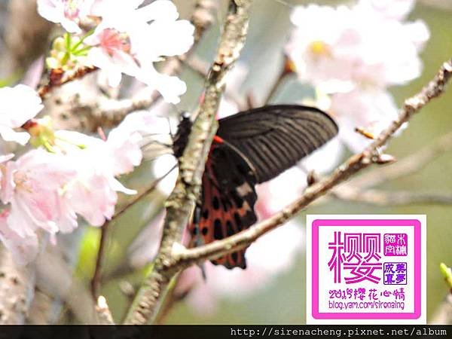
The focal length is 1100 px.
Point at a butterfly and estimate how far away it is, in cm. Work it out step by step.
Pixel: (248, 165)
Endpoints: (191, 234), (298, 106)
Apparent size = sqrt((298 - 191)^2 + (234 - 106)^2) = 167 px
Physical size: about 6.8 cm
Depth = focal length * physical size / apparent size = 1100 * 6.8 / 167 = 44.8 cm
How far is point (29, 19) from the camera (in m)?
0.436
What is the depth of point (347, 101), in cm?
46.7
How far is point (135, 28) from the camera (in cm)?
34.5
